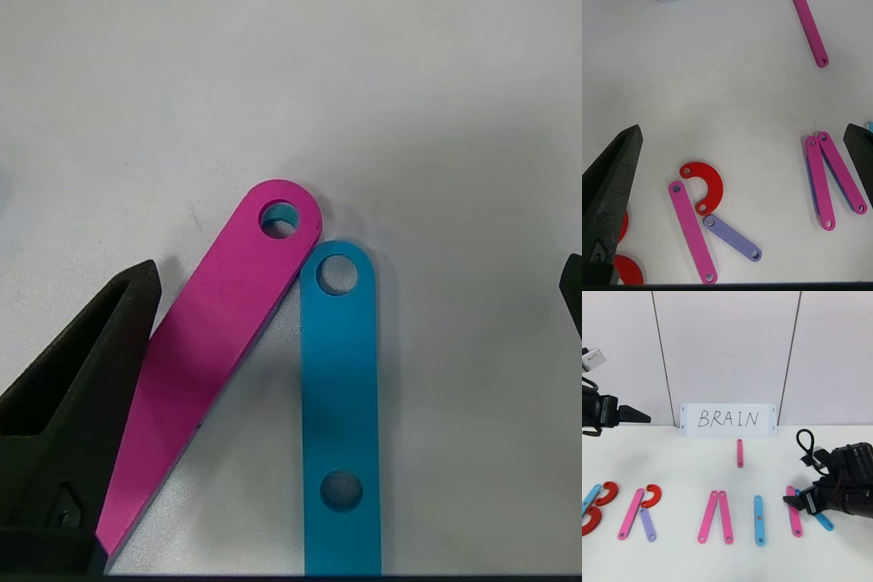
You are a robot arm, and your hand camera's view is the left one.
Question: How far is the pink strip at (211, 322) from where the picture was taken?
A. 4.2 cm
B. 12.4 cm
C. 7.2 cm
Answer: B.

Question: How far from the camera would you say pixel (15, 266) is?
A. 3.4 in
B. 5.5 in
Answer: B.

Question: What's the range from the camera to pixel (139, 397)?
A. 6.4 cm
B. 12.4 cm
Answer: B.

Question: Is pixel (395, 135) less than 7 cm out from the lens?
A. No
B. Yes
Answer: A.

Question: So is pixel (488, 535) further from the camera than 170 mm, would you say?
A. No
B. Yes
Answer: A.

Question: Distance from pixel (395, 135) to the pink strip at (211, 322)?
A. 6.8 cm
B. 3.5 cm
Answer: A.

